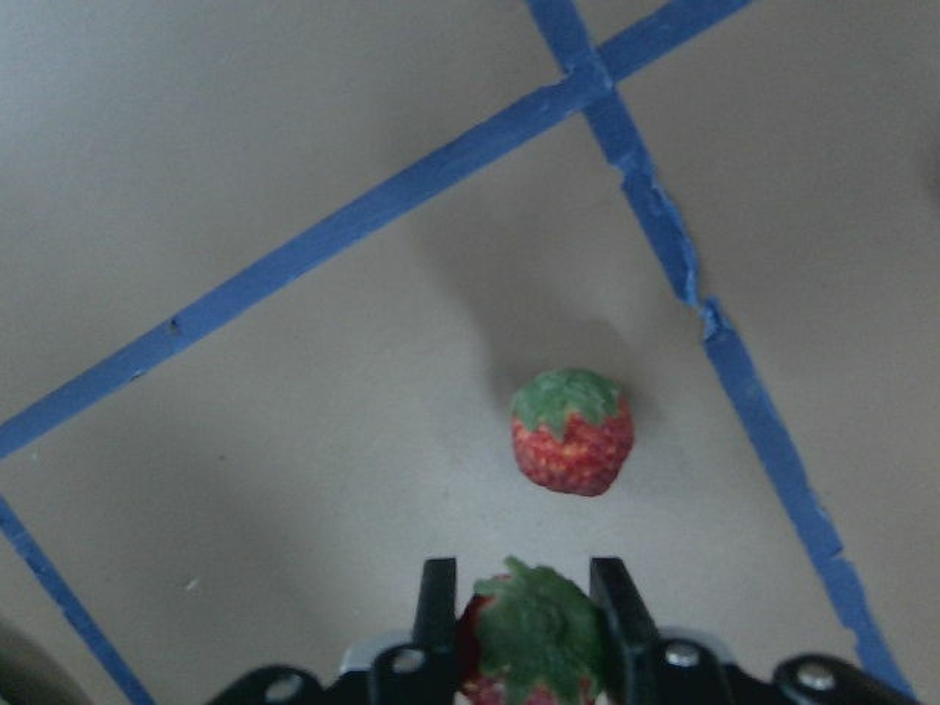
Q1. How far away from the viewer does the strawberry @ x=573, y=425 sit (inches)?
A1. 6.5

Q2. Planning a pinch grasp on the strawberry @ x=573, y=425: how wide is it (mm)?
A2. 30

